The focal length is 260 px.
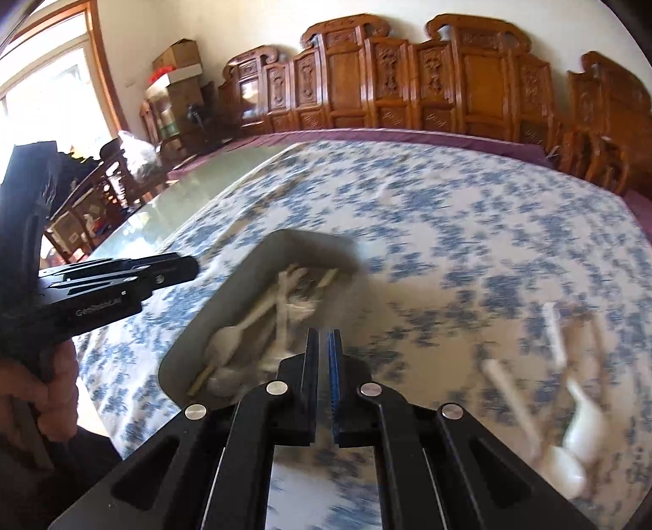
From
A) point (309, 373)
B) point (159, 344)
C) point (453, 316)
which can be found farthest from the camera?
point (159, 344)

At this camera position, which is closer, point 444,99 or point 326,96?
point 444,99

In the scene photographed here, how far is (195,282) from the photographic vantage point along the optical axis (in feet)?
1.10

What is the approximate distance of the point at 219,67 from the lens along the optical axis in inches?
56.23

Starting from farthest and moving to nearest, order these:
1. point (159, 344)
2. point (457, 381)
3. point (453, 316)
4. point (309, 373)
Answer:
1. point (159, 344)
2. point (453, 316)
3. point (457, 381)
4. point (309, 373)

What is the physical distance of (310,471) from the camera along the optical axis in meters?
0.15

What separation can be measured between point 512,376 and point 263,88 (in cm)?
182.9

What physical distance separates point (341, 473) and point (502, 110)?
1.34m

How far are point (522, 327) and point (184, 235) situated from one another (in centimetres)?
54.1

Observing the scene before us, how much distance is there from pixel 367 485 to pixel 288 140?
1407mm

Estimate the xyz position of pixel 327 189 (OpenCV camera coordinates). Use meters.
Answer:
(0.004, -0.138, 0.463)

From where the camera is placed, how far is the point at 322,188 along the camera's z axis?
470 mm

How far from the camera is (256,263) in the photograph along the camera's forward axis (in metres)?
0.28

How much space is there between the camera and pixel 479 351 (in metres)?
0.19

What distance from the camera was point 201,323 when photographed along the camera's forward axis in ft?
0.72

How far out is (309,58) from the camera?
3.756ft

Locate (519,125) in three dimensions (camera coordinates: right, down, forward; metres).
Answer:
(0.875, -0.640, 0.805)

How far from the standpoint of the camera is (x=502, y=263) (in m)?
0.26

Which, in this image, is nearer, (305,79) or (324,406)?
(324,406)

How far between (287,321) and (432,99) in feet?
4.07

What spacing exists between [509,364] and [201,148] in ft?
6.52

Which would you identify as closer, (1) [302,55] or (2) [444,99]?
(2) [444,99]

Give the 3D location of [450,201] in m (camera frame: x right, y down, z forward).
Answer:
(0.197, -0.102, 0.372)
